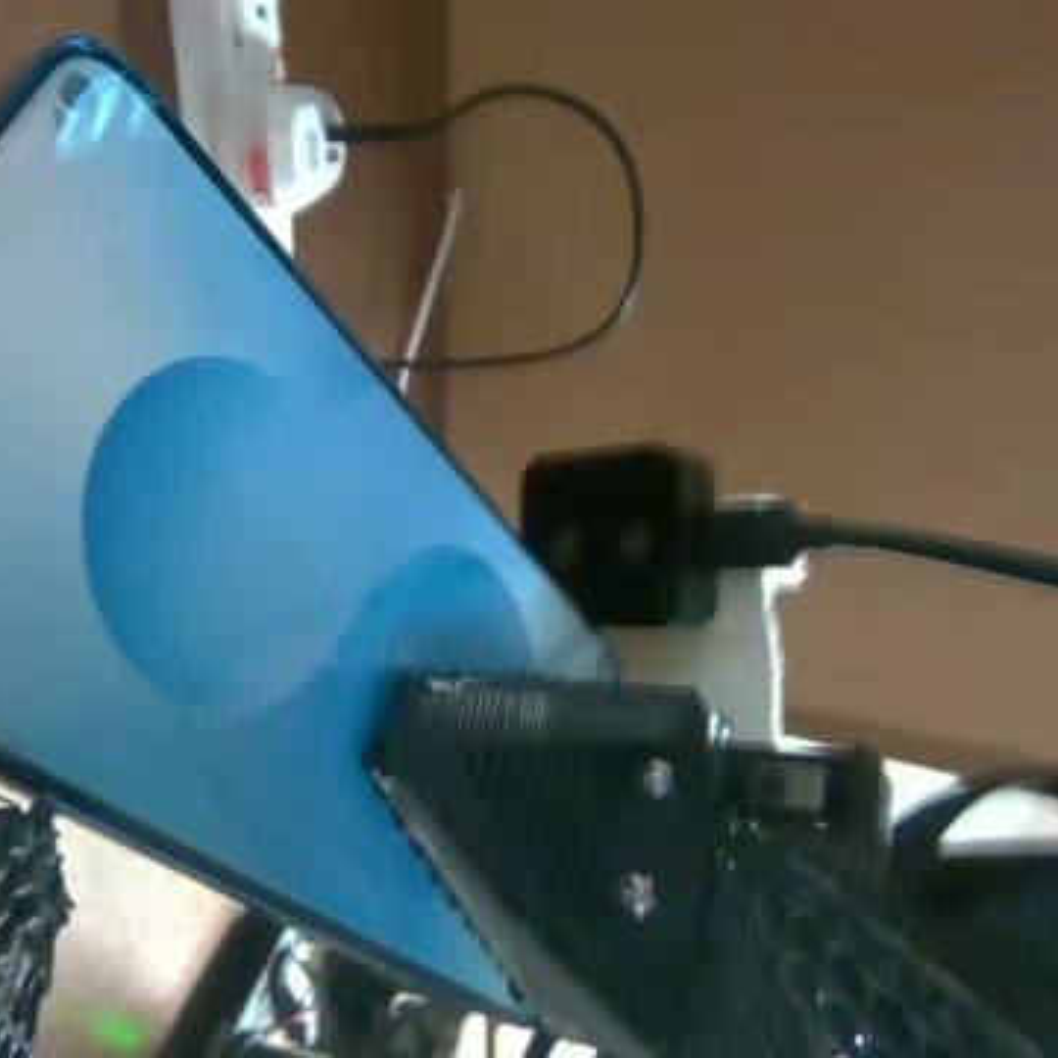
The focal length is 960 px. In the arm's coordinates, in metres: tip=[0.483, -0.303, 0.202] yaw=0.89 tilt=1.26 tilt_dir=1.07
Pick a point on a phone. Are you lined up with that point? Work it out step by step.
Phone: pixel (72, 509)
Where the gripper would land, going straight down: (130, 810)
Gap right in the picture ≈ 0.003 m
Gap up in the picture ≈ 0.033 m
Picture right, in the arm's axes = (cos(yaw), sin(yaw)) = (cos(0.89), sin(0.89)) = (0.629, 0.777)
Picture up, in the arm's axes = (-sin(yaw), cos(yaw)) = (-0.777, 0.629)
Move = gap right · picture right + gap up · picture up = 0.003 · (0.629, 0.777) + 0.033 · (-0.777, 0.629) = (-0.024, 0.023) m
Goal = tip + move = (0.483, -0.303) + (-0.024, 0.023) = (0.459, -0.280) m
Length of the move = √((-0.024)² + 0.023²) = 0.033 m
Lined up (within 0.02 m)? 0.033 ≥ 0.02, so no
